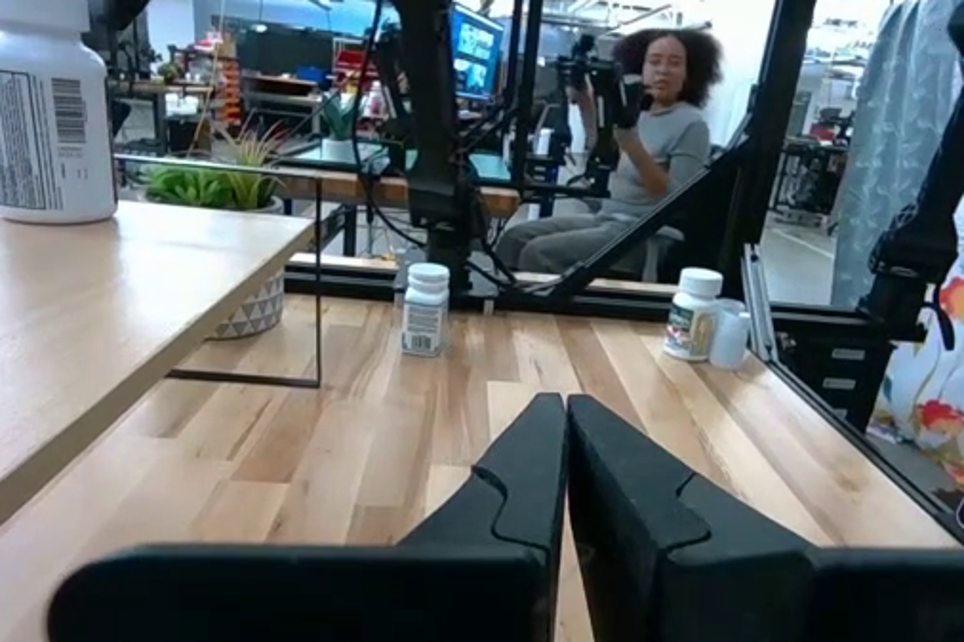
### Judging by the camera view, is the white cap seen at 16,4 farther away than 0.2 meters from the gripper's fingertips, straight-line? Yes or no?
Yes.

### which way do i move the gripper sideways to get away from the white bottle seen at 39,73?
Right.

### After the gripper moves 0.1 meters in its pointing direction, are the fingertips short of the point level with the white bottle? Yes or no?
Yes.

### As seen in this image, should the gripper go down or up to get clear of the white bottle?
Down.

